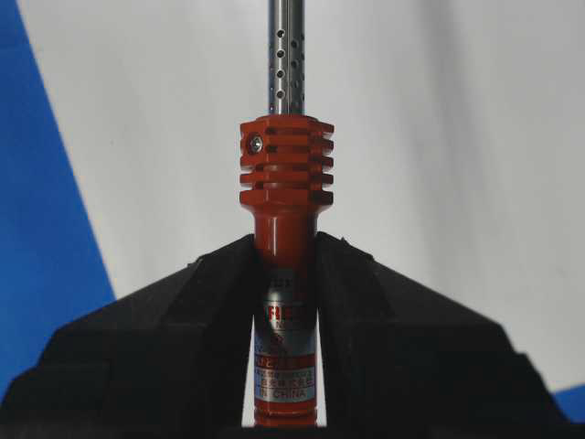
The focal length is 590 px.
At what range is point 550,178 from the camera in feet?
0.824

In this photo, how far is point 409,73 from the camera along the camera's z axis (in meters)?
0.243

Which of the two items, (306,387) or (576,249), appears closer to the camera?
(306,387)

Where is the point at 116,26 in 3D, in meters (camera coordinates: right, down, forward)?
(-0.069, -0.081, 0.238)

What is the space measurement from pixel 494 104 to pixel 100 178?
0.549 ft

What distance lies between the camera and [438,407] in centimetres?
7.3

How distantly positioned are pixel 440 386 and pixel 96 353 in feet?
0.150

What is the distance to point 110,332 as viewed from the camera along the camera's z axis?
8.4 centimetres

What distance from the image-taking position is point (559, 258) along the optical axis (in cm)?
25.7

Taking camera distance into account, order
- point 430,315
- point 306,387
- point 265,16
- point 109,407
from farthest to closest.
point 265,16 → point 306,387 → point 430,315 → point 109,407

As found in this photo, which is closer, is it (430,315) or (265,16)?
(430,315)

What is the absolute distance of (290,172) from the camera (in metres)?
0.145

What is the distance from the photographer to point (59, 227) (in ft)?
0.852

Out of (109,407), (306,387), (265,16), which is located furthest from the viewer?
(265,16)

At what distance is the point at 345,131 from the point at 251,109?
4.0cm

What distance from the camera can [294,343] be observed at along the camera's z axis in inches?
5.77

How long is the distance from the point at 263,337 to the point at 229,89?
0.128 m

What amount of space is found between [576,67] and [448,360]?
0.208 metres

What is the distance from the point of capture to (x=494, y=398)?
7.4 centimetres

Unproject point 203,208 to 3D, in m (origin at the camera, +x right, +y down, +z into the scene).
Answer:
(-0.036, -0.008, 0.252)

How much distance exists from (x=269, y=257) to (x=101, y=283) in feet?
0.461

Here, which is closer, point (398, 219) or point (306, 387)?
point (306, 387)

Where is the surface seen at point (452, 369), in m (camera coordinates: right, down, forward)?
(0.022, 0.019, 0.078)
